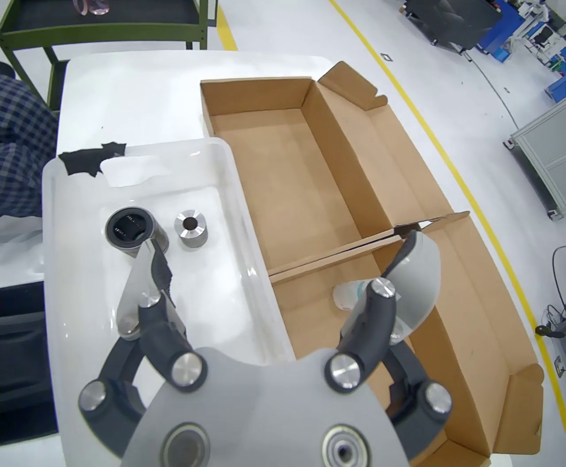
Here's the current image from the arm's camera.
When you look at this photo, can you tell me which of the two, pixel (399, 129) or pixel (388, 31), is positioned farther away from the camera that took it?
pixel (388, 31)
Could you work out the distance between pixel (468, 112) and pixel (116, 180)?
312.5 cm
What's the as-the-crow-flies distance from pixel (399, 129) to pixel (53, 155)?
86.7 cm
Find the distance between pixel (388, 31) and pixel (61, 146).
335.2 cm
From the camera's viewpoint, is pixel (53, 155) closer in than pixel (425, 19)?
yep
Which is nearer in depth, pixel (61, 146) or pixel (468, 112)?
pixel (61, 146)
